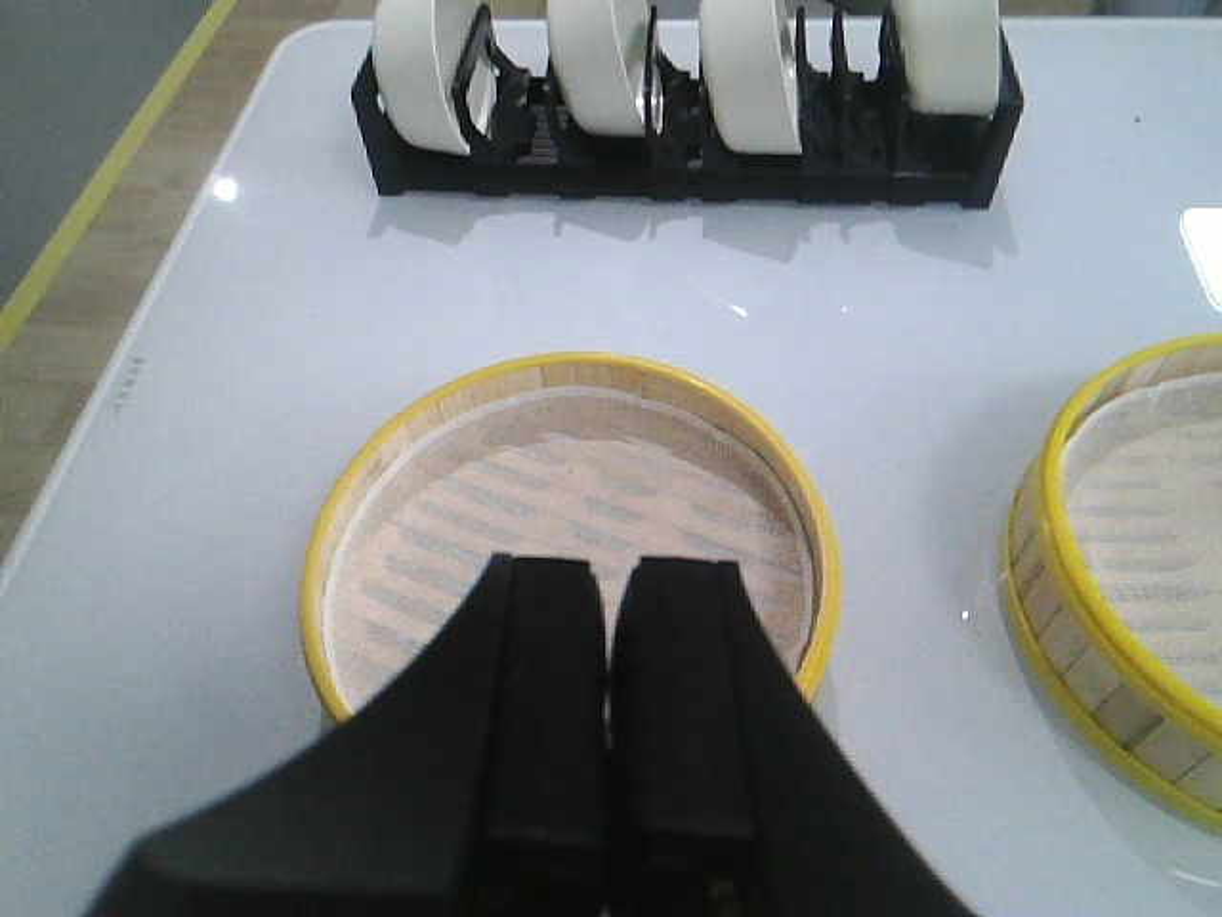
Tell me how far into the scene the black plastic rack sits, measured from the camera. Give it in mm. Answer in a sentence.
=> The black plastic rack has a depth from the camera of 613 mm.
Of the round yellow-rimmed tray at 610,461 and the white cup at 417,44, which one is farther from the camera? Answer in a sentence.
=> In this photo, of the white cup at 417,44 and the round yellow-rimmed tray at 610,461, the more distant one is the white cup.
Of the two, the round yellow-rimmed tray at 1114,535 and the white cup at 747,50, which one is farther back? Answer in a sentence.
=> Of the round yellow-rimmed tray at 1114,535 and the white cup at 747,50, the one with the larger depth is the white cup.
